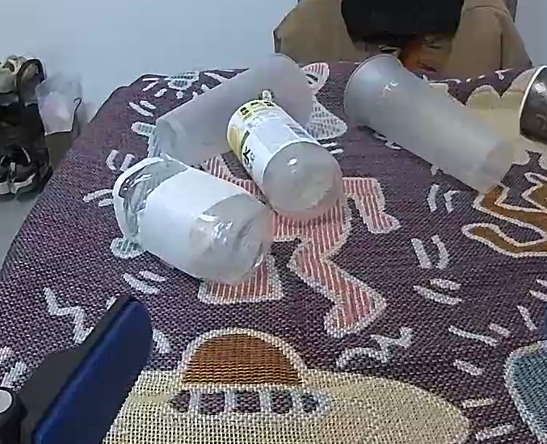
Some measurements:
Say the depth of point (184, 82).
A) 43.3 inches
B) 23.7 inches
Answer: B
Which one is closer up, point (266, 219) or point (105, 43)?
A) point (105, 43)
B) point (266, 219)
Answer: B
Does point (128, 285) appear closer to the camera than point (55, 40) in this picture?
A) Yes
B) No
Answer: A
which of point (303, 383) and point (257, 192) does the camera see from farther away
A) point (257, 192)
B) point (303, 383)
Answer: A
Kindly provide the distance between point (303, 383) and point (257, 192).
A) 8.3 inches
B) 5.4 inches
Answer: A
